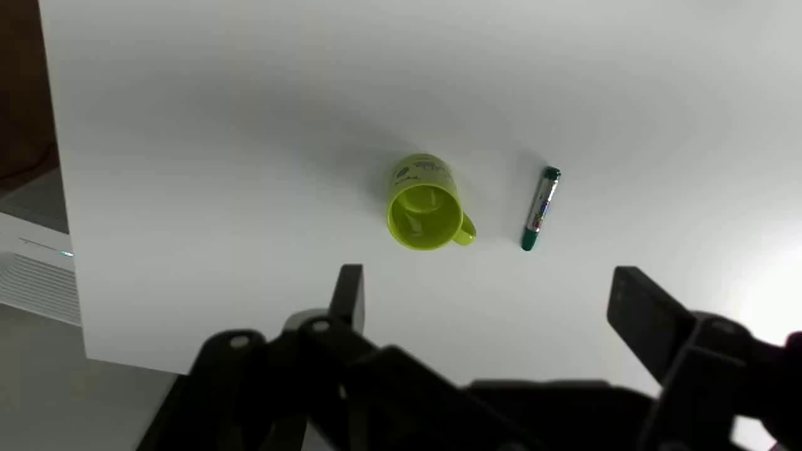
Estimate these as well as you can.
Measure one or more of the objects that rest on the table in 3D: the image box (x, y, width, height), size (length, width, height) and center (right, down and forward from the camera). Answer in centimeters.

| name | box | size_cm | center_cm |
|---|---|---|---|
| green marker | [521, 167, 40, 84] | [11.8, 1.8, 1.6] | [18.1, -2.2, 60.8] |
| green mug | [387, 154, 89, 96] | [11.2, 9.5, 10.0] | [4.1, -3.1, 55.6] |

